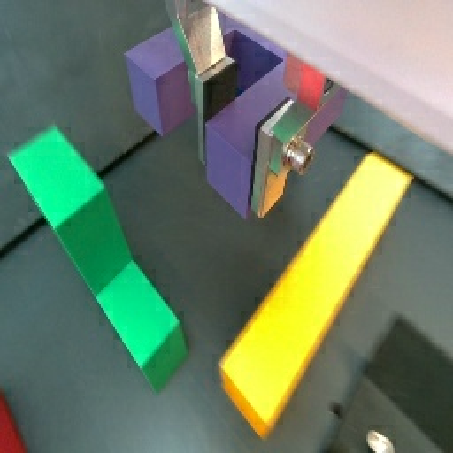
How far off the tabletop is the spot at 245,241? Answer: Measured up from the tabletop, the spot at 245,241 is at 0 mm.
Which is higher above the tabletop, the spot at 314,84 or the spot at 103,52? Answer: Of the spot at 314,84 and the spot at 103,52, the spot at 314,84 is higher.
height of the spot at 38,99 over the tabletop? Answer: Measured up from the tabletop, the spot at 38,99 is at 61 mm.
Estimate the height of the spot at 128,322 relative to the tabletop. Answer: The spot at 128,322 is 45 mm above the tabletop.
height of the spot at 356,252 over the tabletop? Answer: Relative to the tabletop, the height of the spot at 356,252 is 37 mm.
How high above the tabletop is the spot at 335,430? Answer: Measured up from the tabletop, the spot at 335,430 is at 0 mm.
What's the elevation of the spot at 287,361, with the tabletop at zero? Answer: The spot at 287,361 is 37 mm above the tabletop.
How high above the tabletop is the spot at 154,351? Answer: Relative to the tabletop, the height of the spot at 154,351 is 44 mm.
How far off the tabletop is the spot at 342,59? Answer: Relative to the tabletop, the height of the spot at 342,59 is 176 mm.
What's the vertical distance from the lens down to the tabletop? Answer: The lens's height over the tabletop is 207 mm.
